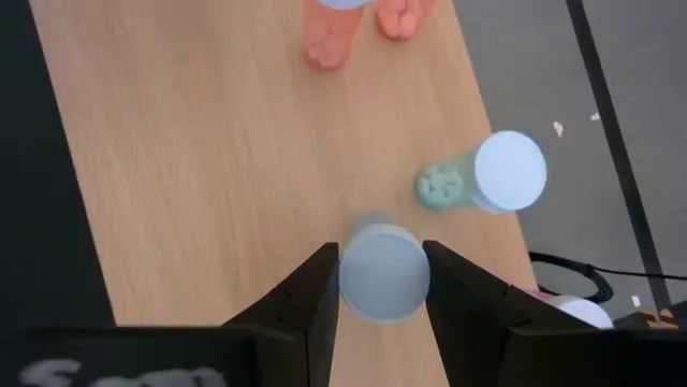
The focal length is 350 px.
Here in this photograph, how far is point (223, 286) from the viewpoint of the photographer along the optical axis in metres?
0.159

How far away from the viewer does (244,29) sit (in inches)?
6.58

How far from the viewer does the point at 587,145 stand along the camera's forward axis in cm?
133.2

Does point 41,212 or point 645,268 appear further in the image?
point 645,268

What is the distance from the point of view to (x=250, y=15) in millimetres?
168

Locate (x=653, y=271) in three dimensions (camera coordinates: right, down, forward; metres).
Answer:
(1.191, 0.292, 1.329)

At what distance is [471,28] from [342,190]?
1377 mm

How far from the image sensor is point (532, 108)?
1.309m

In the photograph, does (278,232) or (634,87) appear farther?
(634,87)

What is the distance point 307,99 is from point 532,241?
131.9 cm

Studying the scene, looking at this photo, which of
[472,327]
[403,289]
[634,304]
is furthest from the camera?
[634,304]

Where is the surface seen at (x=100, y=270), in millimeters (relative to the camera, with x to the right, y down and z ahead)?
(-107, 33, 150)

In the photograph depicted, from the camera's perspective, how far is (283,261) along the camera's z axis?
163 mm

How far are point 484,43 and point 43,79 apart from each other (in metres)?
1.425

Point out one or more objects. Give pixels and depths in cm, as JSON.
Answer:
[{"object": "teal bottle", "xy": [478, 177], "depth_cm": 11.5}, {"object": "pale blue bottle", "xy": [383, 274], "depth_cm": 9.8}]

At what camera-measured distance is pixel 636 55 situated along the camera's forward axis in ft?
4.586

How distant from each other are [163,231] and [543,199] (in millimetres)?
1394

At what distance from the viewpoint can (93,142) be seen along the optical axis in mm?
154
